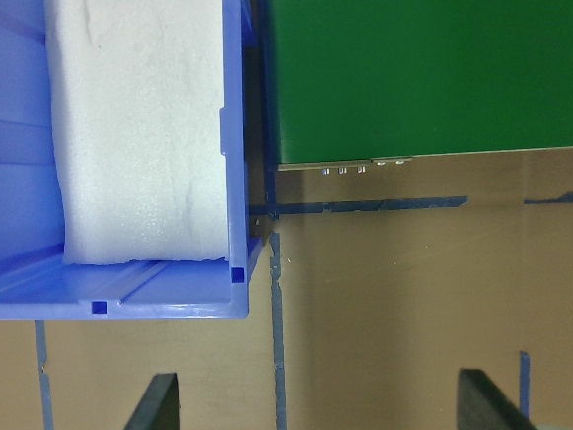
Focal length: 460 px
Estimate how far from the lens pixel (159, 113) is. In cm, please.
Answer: Depth: 40.0 cm.
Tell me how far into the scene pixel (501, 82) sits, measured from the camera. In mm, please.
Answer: I'd estimate 345 mm.
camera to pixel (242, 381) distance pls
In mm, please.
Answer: The depth is 453 mm.
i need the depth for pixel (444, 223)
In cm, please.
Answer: Looks like 43.0 cm.
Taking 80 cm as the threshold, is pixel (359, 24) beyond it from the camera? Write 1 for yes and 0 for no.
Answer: 0
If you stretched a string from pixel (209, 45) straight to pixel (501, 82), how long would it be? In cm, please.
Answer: Best guess: 23.8 cm.
